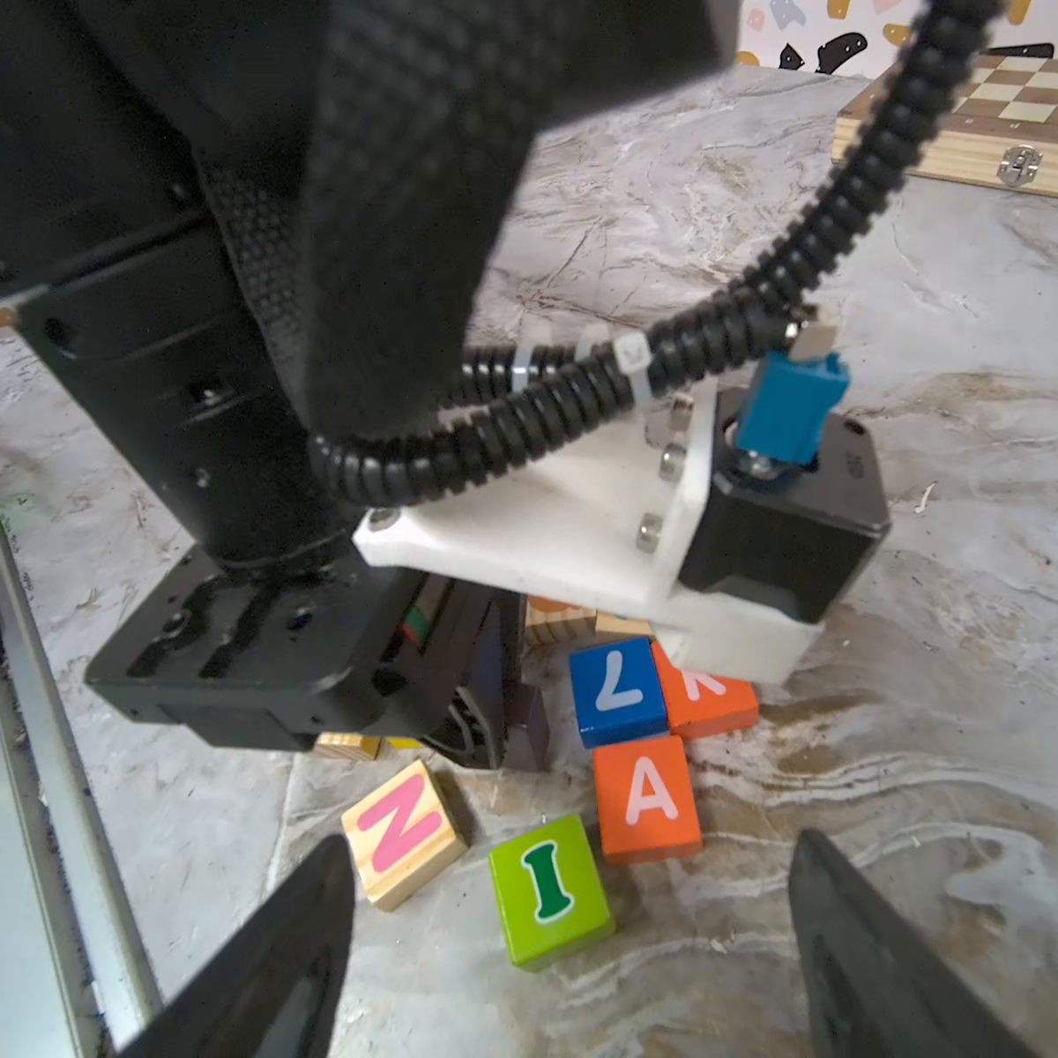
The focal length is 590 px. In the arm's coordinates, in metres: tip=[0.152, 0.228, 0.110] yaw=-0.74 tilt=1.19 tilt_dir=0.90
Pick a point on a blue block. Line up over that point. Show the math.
Blue block: at (617, 703)
Where the gripper would land: (631, 962)
Gap right in the picture ≈ 0.000 m
Gap up in the picture ≈ 0.065 m
Picture right, in the arm's axes = (cos(yaw), sin(yaw)) = (cos(-0.74), sin(-0.74)) = (0.738, -0.674)
Picture up, in the arm's axes = (-sin(yaw), cos(yaw)) = (0.674, 0.738)
Move = gap right * picture right + gap up * picture up = 0.000 * (0.738, -0.674) + 0.065 * (0.674, 0.738) = (0.044, 0.048) m
Target = tip + move = (0.152, 0.228) + (0.044, 0.048) = (0.196, 0.276) m
Distance to move = sqrt(0.044^2 + 0.048^2) = 0.065 m
Already lined up (within 0.02 m)? 0.065 >= 0.02, so no
